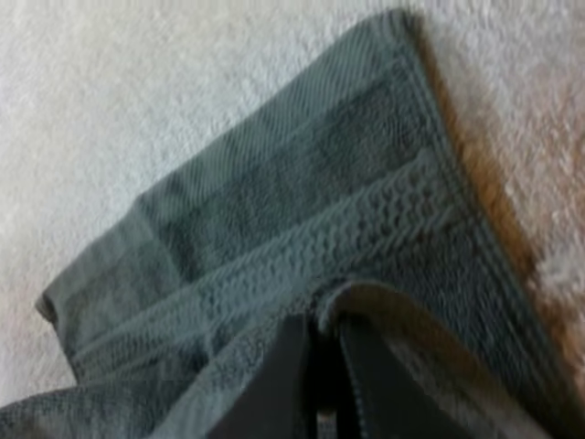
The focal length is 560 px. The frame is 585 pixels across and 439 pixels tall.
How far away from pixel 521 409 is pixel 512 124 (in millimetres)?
84

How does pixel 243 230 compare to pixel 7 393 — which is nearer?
pixel 243 230

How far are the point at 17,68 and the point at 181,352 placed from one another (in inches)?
9.02

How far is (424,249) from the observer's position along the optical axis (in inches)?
5.16

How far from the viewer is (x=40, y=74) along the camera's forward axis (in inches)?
12.45

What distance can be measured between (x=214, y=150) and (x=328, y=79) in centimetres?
6.3

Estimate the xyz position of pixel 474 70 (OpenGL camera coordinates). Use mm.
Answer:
(53, 47, -169)

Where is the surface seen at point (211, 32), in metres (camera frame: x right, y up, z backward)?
(-0.036, 0.081, -0.232)

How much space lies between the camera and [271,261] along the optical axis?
16.4 cm

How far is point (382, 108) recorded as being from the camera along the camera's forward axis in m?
0.186

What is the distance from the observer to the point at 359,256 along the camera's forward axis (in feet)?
0.467

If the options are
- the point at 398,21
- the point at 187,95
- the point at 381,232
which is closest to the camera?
the point at 381,232

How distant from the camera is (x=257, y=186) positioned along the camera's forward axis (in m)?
0.188

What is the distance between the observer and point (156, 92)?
0.849 feet

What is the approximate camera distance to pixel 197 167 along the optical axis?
0.795 feet

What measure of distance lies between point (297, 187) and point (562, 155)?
0.078m

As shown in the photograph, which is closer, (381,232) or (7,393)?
(381,232)

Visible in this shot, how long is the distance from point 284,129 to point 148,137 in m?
0.085

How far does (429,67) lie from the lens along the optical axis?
0.581ft

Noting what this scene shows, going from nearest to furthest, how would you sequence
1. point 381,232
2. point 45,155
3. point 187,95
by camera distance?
1. point 381,232
2. point 187,95
3. point 45,155

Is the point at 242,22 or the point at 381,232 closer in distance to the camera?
the point at 381,232

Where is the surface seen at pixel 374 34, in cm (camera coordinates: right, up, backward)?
(2.5, 6.5, -18.6)

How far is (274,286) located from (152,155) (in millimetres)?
132
